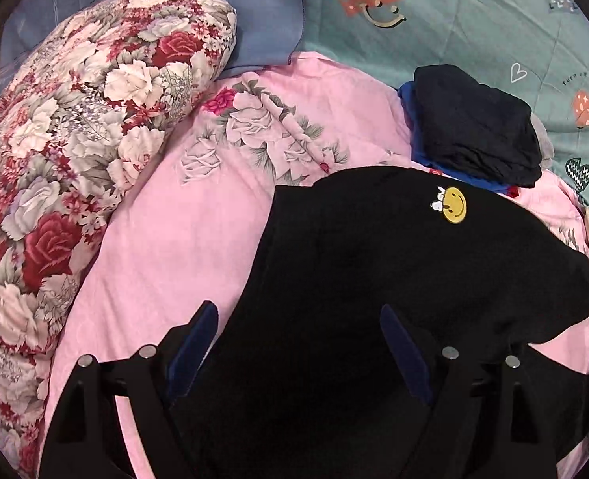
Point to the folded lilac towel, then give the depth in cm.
No folded lilac towel in this image
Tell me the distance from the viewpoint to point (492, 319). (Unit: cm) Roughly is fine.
About 17 cm
